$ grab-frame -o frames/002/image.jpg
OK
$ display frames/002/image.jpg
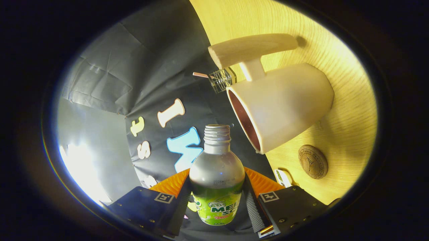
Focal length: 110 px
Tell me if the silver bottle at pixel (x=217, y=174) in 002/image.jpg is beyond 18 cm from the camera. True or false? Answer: false
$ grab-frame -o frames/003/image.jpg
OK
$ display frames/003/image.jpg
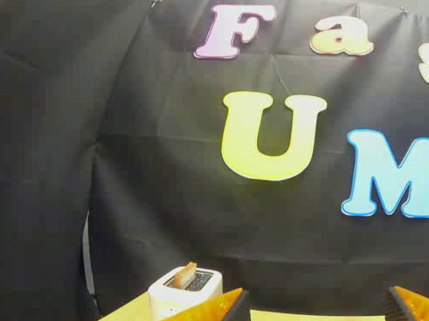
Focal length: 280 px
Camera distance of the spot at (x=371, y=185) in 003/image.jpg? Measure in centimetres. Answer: 70.3
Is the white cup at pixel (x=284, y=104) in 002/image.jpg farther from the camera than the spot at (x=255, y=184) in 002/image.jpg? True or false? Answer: false
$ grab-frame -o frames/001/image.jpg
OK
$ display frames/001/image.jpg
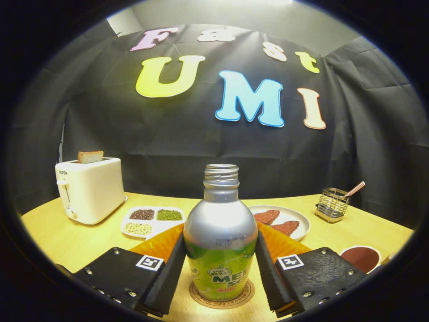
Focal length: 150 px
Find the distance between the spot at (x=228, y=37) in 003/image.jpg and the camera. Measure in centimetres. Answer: 96.9
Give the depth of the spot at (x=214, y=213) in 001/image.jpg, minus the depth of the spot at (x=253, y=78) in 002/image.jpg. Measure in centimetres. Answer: 2.5
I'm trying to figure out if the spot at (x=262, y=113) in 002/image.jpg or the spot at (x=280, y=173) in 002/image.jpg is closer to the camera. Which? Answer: spot at (x=262, y=113) in 002/image.jpg
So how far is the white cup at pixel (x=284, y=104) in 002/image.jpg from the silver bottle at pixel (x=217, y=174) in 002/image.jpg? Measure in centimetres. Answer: 8.9
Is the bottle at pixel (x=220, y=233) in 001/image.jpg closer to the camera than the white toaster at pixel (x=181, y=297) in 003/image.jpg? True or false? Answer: true
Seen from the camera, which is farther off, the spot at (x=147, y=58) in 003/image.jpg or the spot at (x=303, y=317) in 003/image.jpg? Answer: spot at (x=147, y=58) in 003/image.jpg
